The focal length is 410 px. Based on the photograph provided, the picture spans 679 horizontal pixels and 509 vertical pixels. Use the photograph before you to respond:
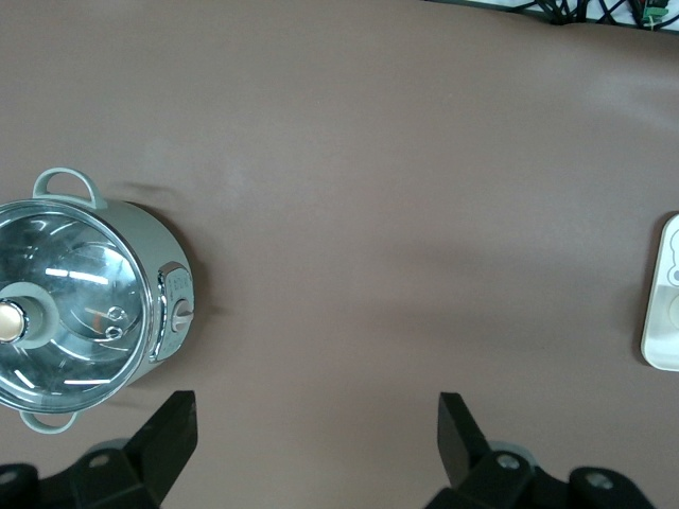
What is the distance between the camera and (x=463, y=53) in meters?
0.541

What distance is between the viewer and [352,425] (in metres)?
0.596

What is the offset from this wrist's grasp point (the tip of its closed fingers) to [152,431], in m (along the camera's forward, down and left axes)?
(-0.042, -0.011, 0.047)

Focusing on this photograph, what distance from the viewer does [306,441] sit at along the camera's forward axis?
60.1 centimetres

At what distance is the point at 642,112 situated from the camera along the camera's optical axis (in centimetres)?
54.4

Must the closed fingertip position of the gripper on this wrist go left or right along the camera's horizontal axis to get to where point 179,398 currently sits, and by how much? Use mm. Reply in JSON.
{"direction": "left", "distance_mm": 47}

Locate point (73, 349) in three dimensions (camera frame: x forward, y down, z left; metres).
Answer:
(0.544, 0.121, 0.359)

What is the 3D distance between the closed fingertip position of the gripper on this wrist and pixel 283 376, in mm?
447

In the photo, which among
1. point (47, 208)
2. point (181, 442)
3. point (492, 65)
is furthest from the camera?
point (492, 65)

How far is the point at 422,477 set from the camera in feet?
1.975

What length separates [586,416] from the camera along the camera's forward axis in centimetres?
58.7

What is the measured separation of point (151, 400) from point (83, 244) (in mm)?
244

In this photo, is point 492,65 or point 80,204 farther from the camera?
point 492,65

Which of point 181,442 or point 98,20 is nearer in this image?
point 181,442

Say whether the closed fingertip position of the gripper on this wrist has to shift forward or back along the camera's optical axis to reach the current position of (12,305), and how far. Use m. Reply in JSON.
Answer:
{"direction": "forward", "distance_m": 0.230}

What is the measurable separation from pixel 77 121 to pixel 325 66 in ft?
1.142

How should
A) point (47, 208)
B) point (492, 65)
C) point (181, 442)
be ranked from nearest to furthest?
point (181, 442) < point (47, 208) < point (492, 65)

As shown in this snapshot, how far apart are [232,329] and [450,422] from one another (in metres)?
0.496

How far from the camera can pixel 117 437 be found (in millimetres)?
608

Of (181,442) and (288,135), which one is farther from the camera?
(288,135)

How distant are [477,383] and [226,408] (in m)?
0.366

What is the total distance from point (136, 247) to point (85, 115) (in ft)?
0.809

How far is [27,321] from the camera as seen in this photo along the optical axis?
40.0 cm

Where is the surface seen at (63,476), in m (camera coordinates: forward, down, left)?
(0.105, 0.056, 0.072)

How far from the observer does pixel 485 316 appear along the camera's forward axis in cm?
57.6

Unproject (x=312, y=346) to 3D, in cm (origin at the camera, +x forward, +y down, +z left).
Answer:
(58.6, 12.4, 4.3)

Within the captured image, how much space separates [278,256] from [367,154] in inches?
7.31
